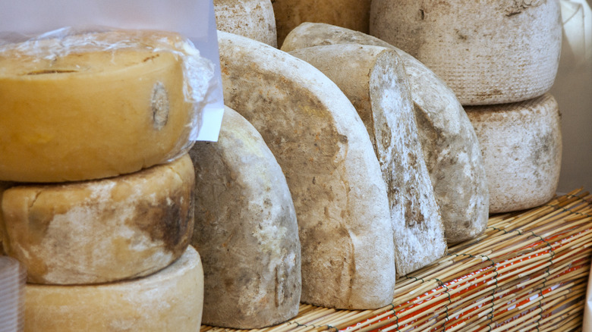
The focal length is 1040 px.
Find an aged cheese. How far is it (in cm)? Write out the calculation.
Position in the image: (318, 170)
Endpoints: (254, 41), (377, 307)
Span in the image = √((377 − 254)² + (307 − 41)²) = 293 px
Real span ≈ 24.0 cm
Distance = focal length × real span / span in the image = 1040 × 24.0 / 293 = 85.2 cm
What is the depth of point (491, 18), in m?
1.053
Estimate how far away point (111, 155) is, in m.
0.664
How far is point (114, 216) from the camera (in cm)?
67.3
